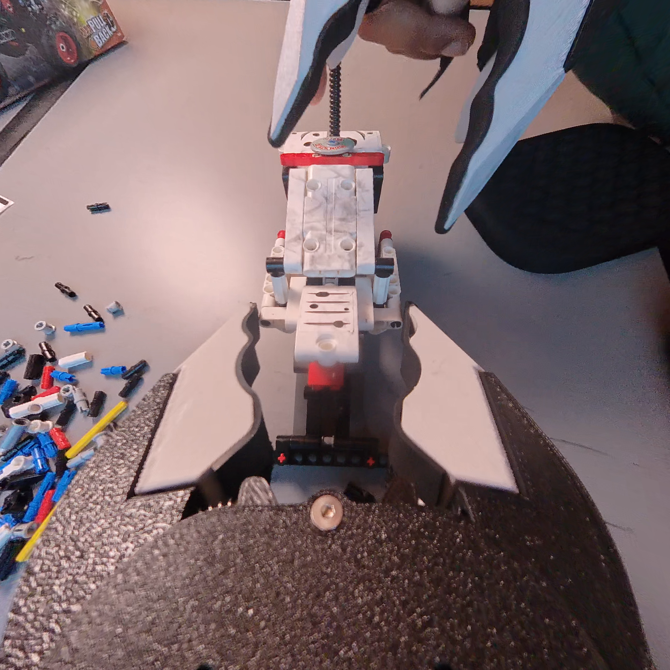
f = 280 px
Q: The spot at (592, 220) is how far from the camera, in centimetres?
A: 20.6 centimetres
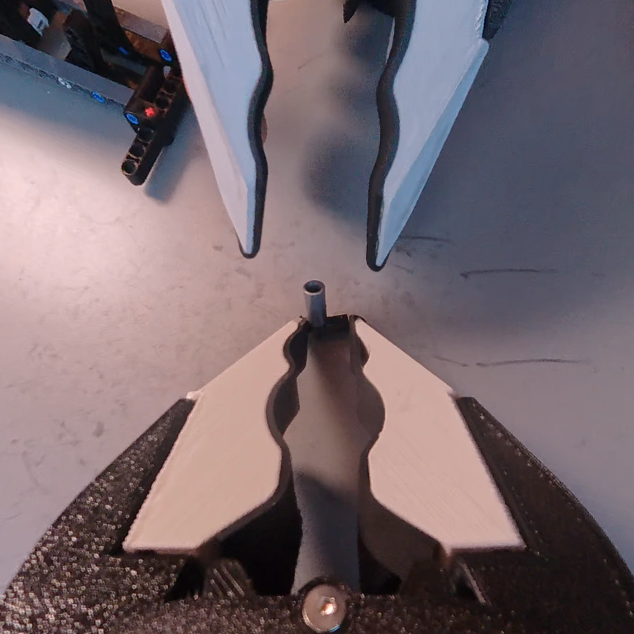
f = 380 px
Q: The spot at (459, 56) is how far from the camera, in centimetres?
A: 10.4 centimetres
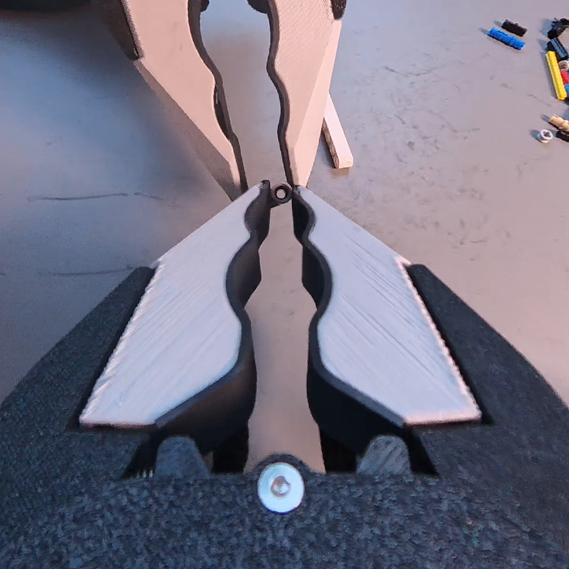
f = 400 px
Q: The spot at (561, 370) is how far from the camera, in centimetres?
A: 18.7 centimetres
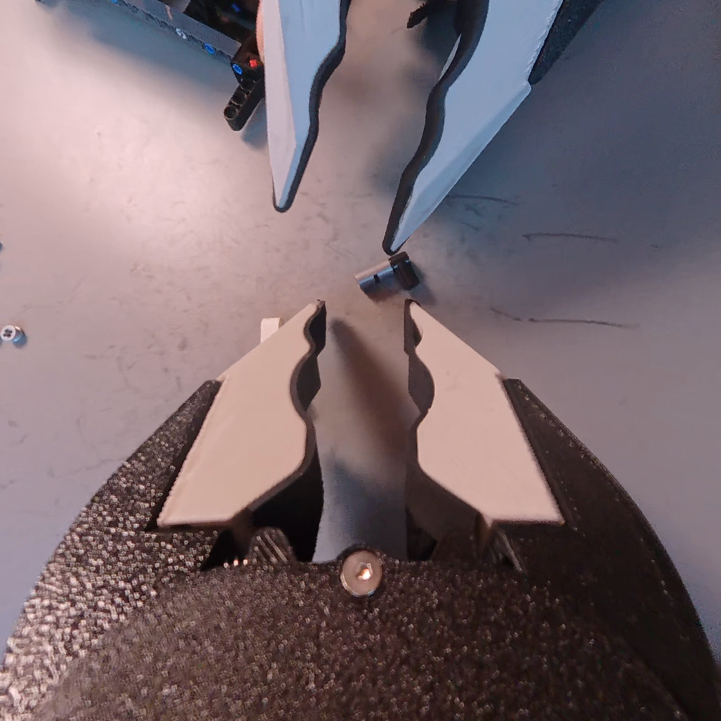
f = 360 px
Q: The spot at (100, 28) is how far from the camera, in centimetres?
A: 19.2 centimetres
